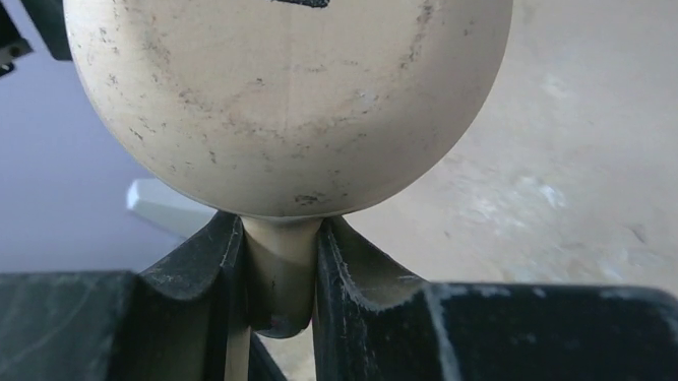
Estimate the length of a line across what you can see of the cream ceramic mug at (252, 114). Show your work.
Actual size ≈ 7.4 cm
Opposite edges: (100, 114), (475, 114)
Size in the image = 475 - 100 = 375 px
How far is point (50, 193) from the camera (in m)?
0.709
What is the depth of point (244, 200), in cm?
8.7
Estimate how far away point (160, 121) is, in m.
0.080
